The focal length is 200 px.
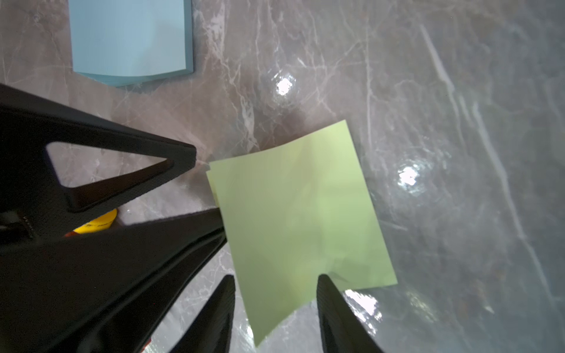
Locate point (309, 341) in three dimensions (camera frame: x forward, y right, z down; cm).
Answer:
(11.8, 2.0, 9.4)

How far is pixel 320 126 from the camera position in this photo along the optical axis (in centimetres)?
10.9

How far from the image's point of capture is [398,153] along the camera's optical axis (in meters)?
0.098

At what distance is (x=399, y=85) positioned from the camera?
3.77 inches

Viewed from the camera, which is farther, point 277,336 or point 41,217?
point 277,336

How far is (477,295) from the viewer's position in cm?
9.1

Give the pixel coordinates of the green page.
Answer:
[299, 214]

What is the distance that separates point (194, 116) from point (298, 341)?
0.488 ft

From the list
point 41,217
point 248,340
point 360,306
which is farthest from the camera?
point 248,340

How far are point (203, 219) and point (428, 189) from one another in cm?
10.4

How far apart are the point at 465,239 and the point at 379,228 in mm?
37

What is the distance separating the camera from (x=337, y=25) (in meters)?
0.103

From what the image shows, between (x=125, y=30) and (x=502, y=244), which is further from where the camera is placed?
(x=125, y=30)

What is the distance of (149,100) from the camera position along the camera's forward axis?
146 mm

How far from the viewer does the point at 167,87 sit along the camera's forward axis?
0.140 metres

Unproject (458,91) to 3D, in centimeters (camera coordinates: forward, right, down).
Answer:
(8.9, 8.2, -3.4)

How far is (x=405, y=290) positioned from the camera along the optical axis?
100mm
